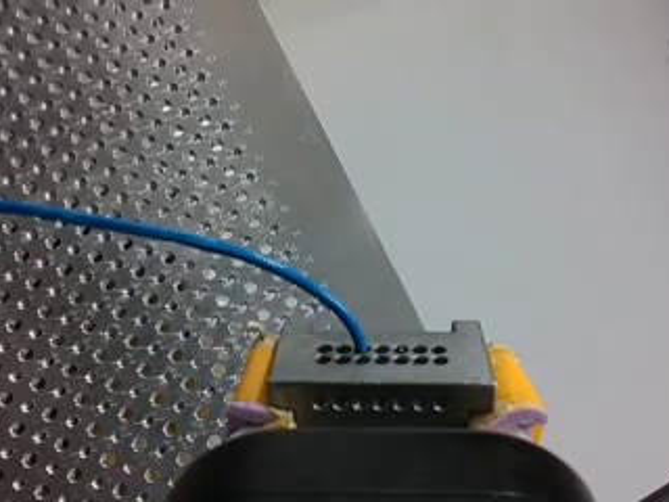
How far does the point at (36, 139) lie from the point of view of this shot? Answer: 43.3cm
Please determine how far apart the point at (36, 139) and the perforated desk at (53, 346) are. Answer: 13.8cm
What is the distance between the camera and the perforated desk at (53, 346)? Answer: 40.3cm
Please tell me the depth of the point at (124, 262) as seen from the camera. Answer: 41.7cm
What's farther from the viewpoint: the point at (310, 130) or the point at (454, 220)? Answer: the point at (454, 220)
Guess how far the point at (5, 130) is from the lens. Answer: 43.5cm
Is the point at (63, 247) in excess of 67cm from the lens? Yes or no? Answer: no
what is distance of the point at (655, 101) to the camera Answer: 123.1cm
